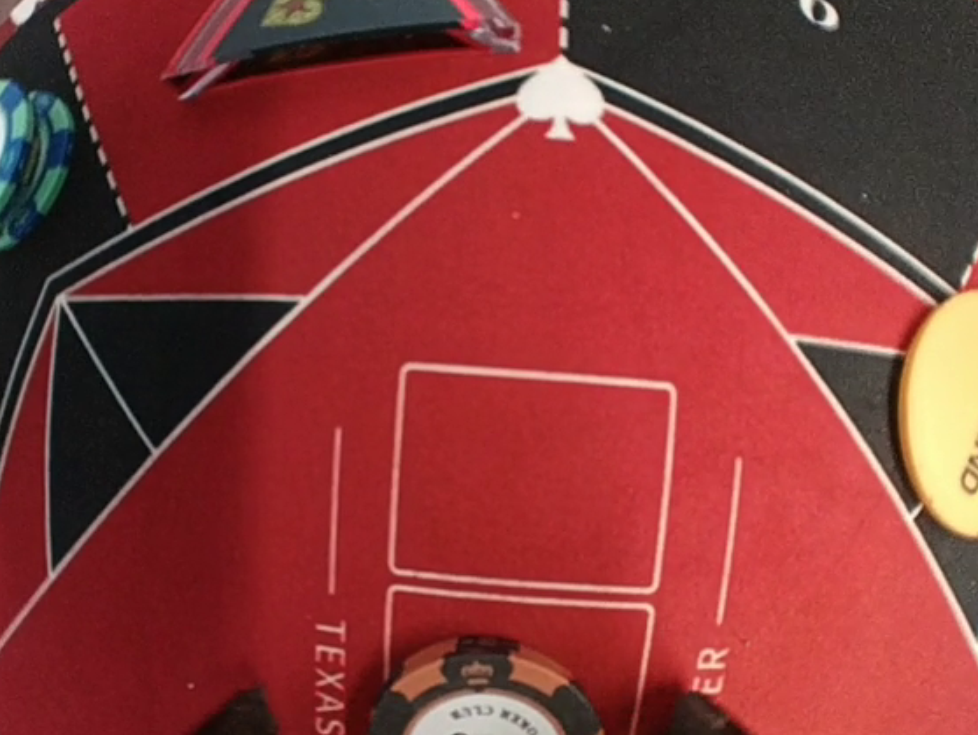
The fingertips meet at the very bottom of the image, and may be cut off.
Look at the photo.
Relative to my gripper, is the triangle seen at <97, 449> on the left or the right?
Left
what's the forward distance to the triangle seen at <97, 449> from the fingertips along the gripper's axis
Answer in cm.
3 cm
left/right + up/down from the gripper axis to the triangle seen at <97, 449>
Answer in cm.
7 cm to the left, 4 cm up
